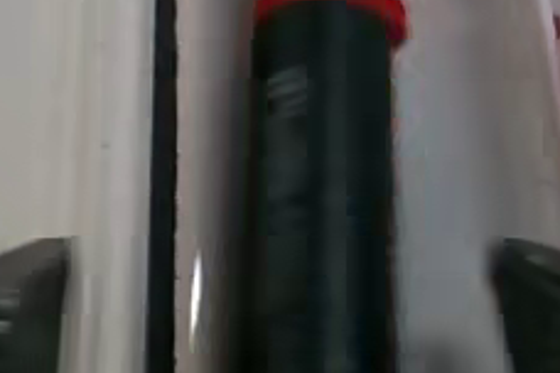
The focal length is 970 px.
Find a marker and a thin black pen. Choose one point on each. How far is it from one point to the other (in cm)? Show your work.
Marker: at (318, 222), depth ~ 10.1 cm
Thin black pen: at (158, 222), depth ~ 11.7 cm
Offset across the image ~ 1.7 cm
Depth offset = 11.7 - 10.1 = 1.6 cm
Distance = sqrt(offset across the image**2 + depth offset**2) = sqrt(1.7**2 + 1.6**2) = 2.3 cm
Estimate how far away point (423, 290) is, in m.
0.113
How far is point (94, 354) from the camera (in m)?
0.103
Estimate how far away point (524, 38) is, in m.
0.122
